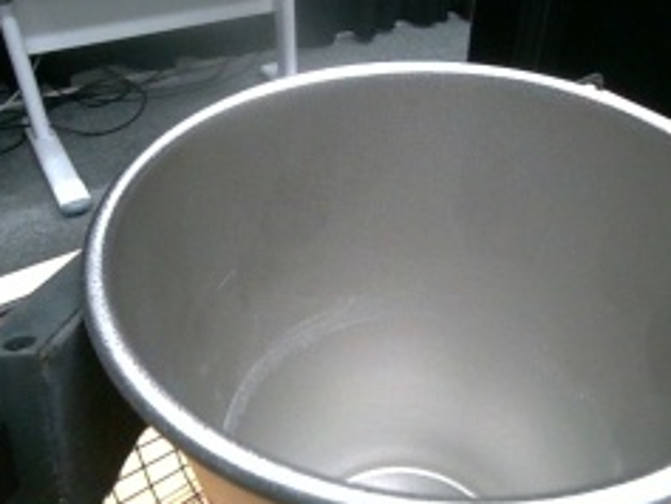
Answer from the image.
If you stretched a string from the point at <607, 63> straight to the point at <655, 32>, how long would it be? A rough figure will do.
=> Somewhere around 14 cm.
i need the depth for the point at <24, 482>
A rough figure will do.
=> It's about 7 cm away.
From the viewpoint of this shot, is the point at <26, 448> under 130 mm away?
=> yes
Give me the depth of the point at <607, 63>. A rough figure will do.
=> Roughly 133 cm.
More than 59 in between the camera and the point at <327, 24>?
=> yes
